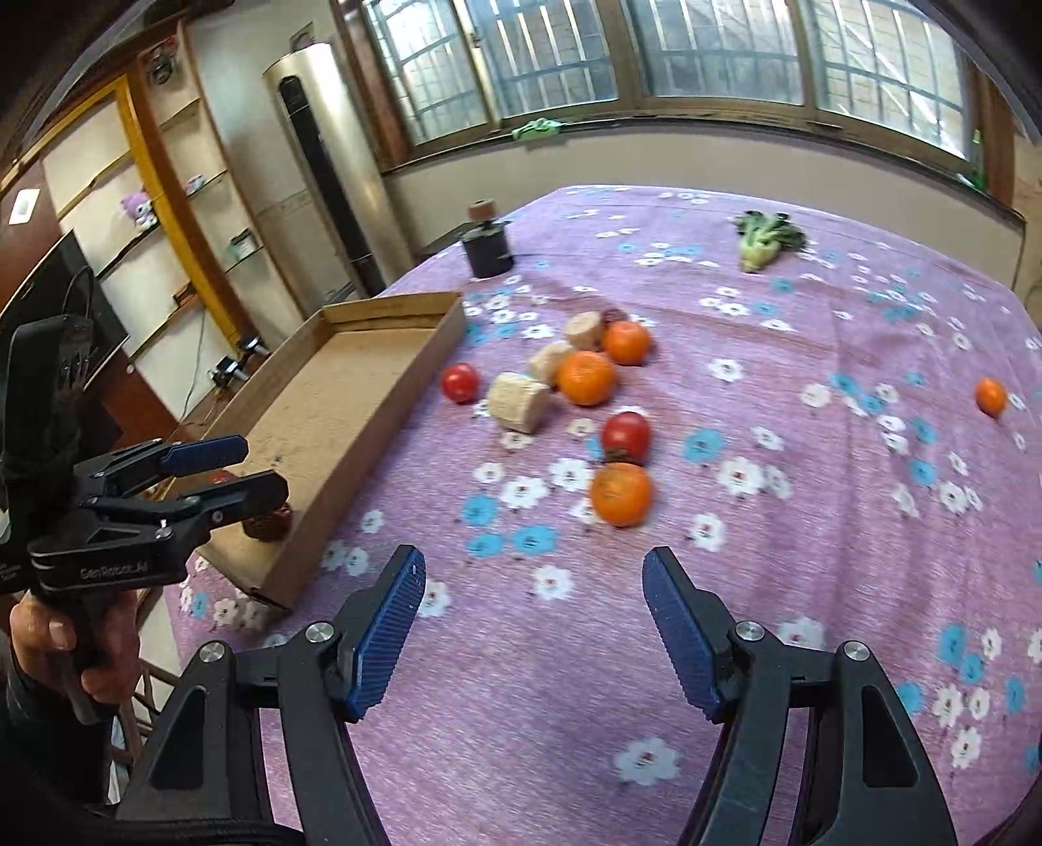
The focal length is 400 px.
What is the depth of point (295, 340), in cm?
38.9
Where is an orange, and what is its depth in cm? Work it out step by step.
Location: (620, 492)
Opposite edges: (589, 495), (653, 495)
Size in pixels = 653 - 589 = 64 px
Actual size ≈ 3.1 cm
Depth = focal length · actual size / size in pixels = 400 · 3.1 / 64 = 19.4 cm
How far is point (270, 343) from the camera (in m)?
1.801
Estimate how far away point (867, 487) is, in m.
0.165
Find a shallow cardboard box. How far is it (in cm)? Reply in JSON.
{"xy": [320, 412], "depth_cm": 32.9}
